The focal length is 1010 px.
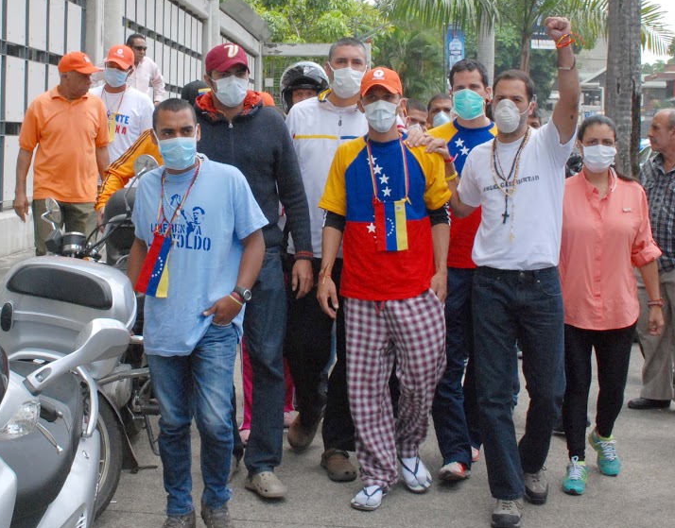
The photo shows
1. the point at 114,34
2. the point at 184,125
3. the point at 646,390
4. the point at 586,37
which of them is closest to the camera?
the point at 184,125

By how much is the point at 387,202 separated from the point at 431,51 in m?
58.9

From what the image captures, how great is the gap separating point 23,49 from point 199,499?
308 inches

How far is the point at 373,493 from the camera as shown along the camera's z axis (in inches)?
188

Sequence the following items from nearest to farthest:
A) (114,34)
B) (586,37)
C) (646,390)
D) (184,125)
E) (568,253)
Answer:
1. (184,125)
2. (568,253)
3. (646,390)
4. (114,34)
5. (586,37)

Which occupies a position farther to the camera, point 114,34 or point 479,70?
point 114,34

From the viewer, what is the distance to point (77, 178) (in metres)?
7.53

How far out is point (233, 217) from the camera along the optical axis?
13.9ft

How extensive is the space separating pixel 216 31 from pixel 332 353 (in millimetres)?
18639

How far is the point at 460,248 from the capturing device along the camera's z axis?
516 centimetres

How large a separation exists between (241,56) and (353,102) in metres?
0.78

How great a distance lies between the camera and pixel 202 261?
164 inches

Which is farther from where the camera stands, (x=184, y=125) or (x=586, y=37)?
(x=586, y=37)

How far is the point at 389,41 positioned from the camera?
6136 centimetres

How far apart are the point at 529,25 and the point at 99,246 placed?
17.7m

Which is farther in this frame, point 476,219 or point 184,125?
point 476,219

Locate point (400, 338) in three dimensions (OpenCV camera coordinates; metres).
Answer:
(0.30, 0.35, 4.73)

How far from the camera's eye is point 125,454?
4463mm

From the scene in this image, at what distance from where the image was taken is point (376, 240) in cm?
470

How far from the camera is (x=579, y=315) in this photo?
5.09 meters

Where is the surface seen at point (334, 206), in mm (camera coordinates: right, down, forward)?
(-16, -276, 4830)

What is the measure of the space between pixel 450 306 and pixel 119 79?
13.3 feet

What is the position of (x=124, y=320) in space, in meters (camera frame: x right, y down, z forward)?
(-0.90, 0.24, 4.29)
